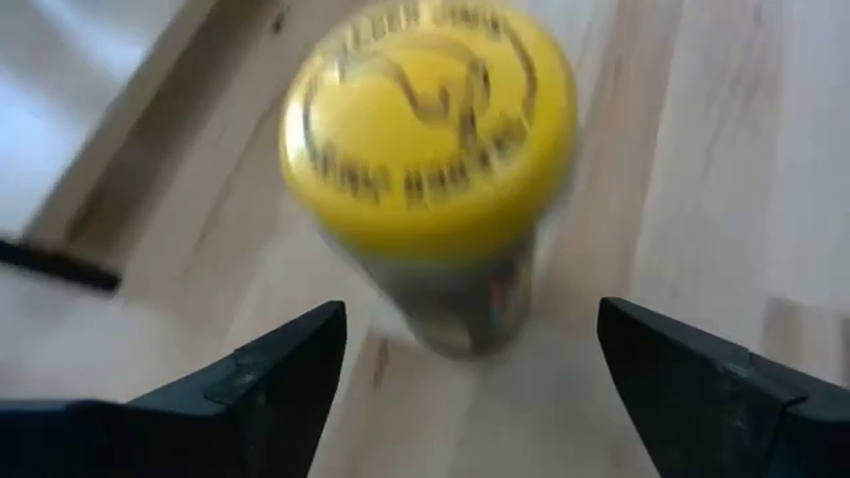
* **the yellow lid lateral offset from the jaws:** 1.0 cm left
* **Vertical direction from the gripper's centerline to the yellow lid in wrist view:** up
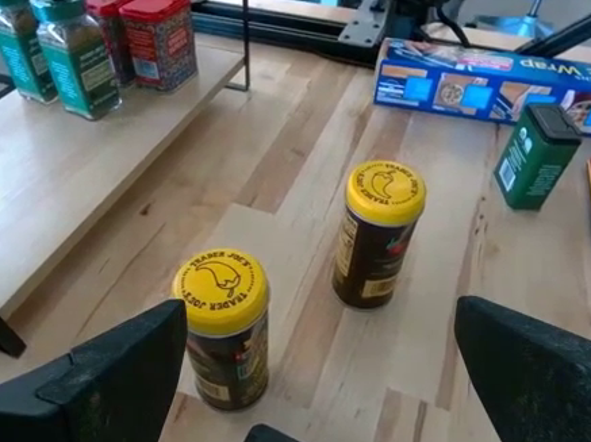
* **the green-lidded spice jar located at (71, 34) lateral offset from the jaws:** 18.8 cm left
* **Vertical direction from the gripper's centerline to the green-lidded spice jar located at (71, 34) in wrist view:** up
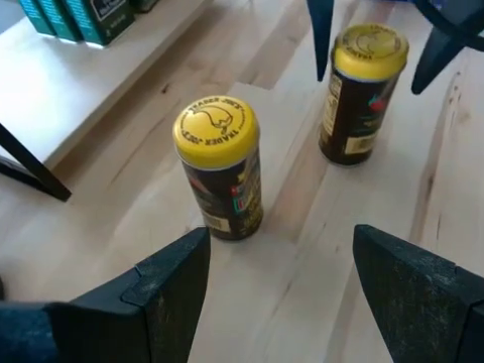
* **the yellow-lidded spice jar located at (216, 130) lateral offset from the jaws:** 2.8 cm left
* **Vertical direction from the gripper's centerline to the yellow-lidded spice jar located at (216, 130) in wrist view:** up
